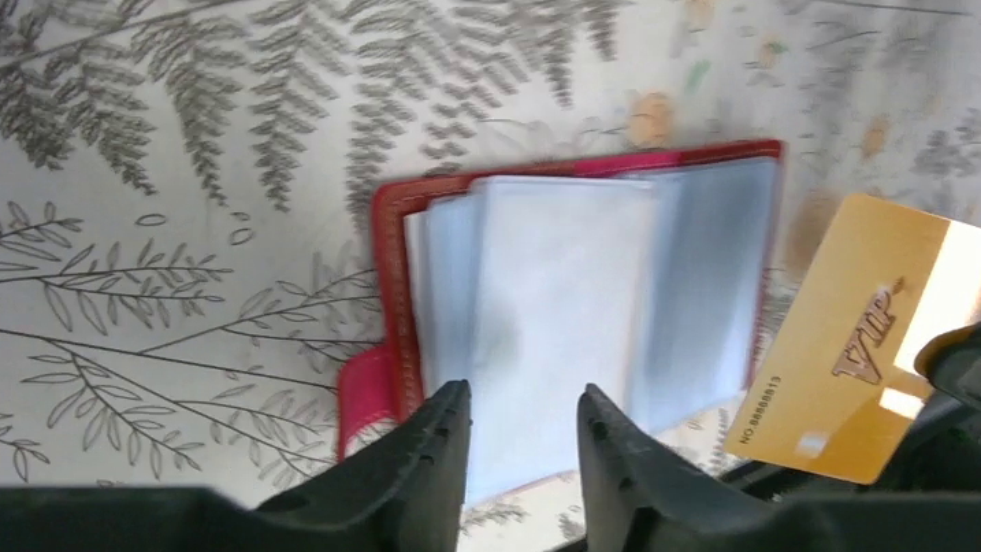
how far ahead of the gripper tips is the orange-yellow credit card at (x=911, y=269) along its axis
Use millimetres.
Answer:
Approx. 35 millimetres.
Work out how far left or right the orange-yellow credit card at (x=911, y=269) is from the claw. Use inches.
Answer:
For the orange-yellow credit card at (x=911, y=269): 4.3 inches to the right.
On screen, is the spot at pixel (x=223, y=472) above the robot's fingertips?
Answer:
No.
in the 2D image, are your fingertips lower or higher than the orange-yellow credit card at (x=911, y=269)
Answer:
The fingertips are lower in the 2D image.
